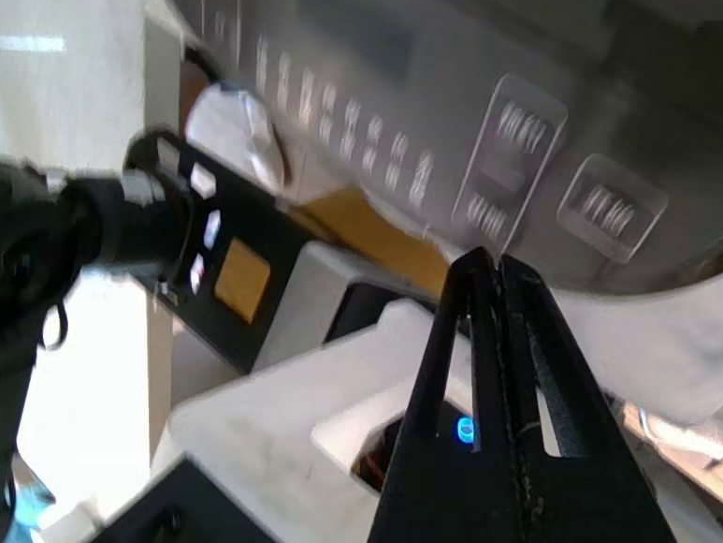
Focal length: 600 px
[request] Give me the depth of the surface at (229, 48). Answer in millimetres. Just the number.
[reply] 211
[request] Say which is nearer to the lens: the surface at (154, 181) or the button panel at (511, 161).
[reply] button panel at (511, 161)
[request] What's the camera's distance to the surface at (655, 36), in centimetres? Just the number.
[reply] 11.7
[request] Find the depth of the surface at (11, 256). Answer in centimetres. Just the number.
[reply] 46.9
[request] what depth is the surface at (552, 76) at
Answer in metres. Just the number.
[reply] 0.134
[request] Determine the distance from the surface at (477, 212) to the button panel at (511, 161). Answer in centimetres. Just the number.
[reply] 1.9
